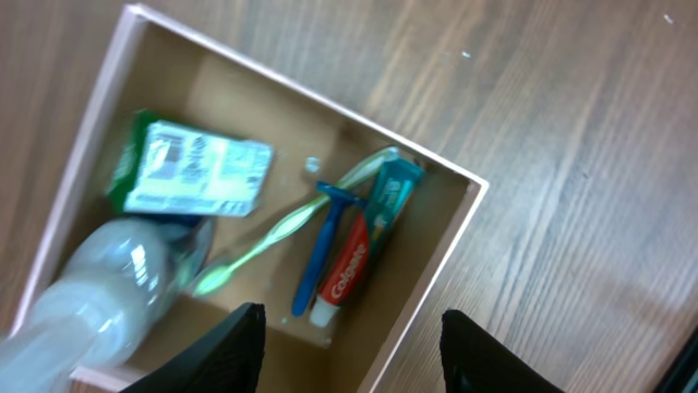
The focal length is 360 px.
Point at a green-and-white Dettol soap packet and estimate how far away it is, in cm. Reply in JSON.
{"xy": [190, 170], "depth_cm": 20.6}
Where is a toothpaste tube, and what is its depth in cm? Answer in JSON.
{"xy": [400, 174], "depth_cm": 26.8}
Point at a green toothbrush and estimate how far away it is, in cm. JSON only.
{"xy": [212, 278], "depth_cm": 26.5}
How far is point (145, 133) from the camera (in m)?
0.186
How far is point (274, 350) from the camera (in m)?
0.272
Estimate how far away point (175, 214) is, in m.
0.214
